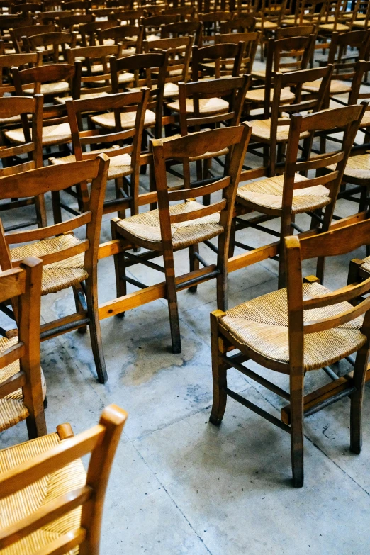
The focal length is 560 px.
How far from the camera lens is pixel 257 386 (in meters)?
2.30

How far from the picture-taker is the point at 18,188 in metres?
1.71

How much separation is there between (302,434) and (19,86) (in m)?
2.60

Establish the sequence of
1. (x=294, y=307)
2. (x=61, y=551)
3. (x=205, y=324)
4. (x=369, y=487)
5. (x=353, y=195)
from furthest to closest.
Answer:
(x=353, y=195) > (x=205, y=324) > (x=369, y=487) > (x=294, y=307) > (x=61, y=551)

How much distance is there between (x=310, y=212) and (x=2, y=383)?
6.42 feet

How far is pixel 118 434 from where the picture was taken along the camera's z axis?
90 centimetres

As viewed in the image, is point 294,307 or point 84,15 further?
point 84,15

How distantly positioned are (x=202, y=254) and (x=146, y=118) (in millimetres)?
1109

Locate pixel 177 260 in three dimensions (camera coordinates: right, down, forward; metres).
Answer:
(-0.04, -0.10, 3.26)

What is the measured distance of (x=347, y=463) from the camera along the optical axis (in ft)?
6.33

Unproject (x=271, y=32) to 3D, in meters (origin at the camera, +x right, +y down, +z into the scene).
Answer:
(1.33, -3.75, 8.59)

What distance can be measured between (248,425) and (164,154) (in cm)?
105

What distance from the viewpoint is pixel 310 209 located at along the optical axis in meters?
2.66

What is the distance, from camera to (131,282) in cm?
264

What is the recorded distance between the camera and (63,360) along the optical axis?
8.14 feet

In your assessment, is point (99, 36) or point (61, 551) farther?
point (99, 36)

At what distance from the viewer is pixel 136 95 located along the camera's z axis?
2672mm

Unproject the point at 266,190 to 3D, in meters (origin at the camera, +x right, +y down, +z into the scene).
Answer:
(0.42, -0.45, 2.89)

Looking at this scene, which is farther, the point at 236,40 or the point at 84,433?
the point at 236,40

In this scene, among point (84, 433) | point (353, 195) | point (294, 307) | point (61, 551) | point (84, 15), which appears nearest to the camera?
point (84, 433)

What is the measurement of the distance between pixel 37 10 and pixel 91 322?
214 inches

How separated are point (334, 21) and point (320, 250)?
6.71 metres

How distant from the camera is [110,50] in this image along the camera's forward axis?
12.3 feet
